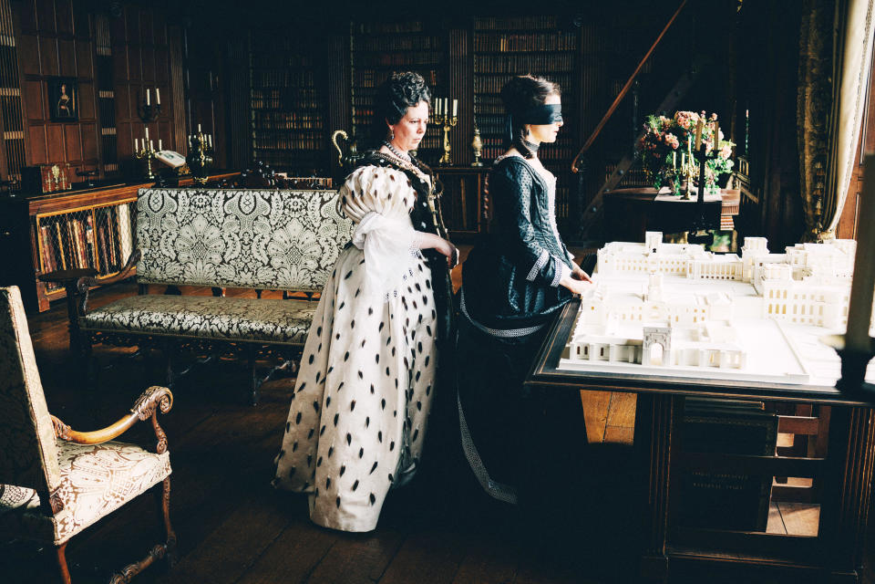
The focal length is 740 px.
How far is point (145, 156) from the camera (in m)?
6.98
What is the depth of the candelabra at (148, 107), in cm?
800.0
